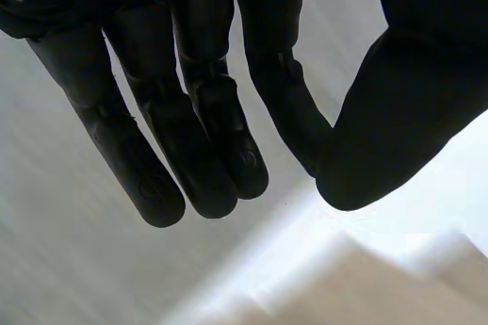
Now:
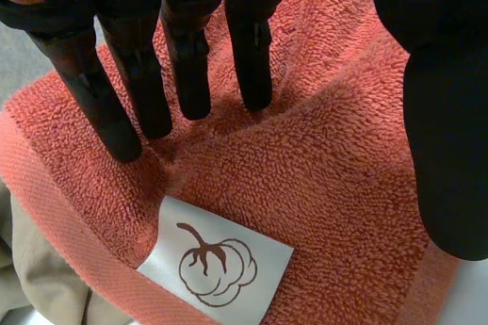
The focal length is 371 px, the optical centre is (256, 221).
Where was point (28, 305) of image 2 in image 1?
out of view
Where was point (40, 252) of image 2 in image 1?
out of view
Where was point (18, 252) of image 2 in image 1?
out of view
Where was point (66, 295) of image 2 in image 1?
out of view
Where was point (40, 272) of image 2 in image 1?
out of view
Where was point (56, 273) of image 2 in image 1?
out of view
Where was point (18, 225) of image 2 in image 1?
out of view
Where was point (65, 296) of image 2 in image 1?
out of view
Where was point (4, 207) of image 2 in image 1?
out of view
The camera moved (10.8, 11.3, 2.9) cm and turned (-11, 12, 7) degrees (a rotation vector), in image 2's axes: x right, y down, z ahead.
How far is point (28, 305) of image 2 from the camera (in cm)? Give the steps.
Match in image 1: out of view, so can't triangulate
Depth ~ 21.7 cm
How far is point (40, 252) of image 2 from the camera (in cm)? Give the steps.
Match in image 1: out of view, so can't triangulate
Depth ~ 18.8 cm
